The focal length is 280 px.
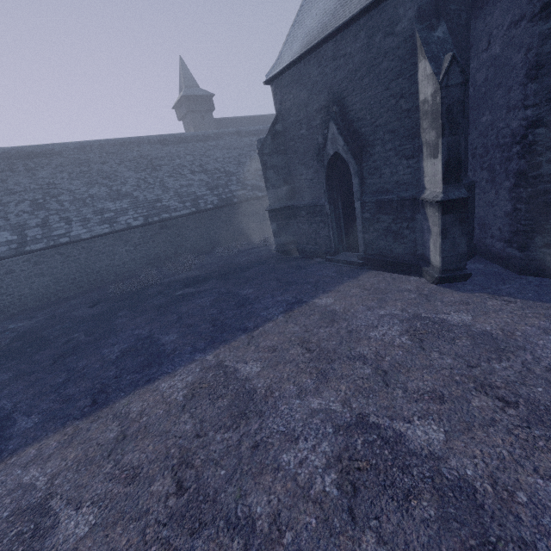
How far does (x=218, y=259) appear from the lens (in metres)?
16.5

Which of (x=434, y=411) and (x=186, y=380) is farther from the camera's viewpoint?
(x=186, y=380)

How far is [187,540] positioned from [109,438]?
8.31ft

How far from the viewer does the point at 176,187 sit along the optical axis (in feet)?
63.4

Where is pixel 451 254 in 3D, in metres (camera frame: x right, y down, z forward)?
(4.67, -0.56, 7.31)

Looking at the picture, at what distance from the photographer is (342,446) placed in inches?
150

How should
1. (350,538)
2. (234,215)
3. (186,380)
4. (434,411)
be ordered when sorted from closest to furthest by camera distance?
(350,538), (434,411), (186,380), (234,215)

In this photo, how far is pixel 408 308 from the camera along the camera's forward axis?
6.88 m

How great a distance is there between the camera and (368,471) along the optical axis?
343cm

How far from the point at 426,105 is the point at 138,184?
1755 centimetres

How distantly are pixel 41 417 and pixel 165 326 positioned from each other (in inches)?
143

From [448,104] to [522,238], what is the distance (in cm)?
384

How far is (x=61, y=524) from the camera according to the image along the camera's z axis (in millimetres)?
3572

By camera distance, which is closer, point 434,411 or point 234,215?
point 434,411

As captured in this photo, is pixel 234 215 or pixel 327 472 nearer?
pixel 327 472

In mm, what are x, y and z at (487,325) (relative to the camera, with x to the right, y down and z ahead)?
(4354, 1016, 5652)

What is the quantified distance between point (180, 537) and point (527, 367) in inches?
218

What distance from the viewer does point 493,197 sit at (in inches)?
310

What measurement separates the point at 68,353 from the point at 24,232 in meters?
10.5

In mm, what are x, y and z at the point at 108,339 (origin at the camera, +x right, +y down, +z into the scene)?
(-5291, 2037, 8750)

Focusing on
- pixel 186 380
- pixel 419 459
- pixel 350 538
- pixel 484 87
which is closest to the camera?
pixel 350 538

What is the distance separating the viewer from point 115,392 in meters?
6.05

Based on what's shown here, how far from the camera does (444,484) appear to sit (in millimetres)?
3135
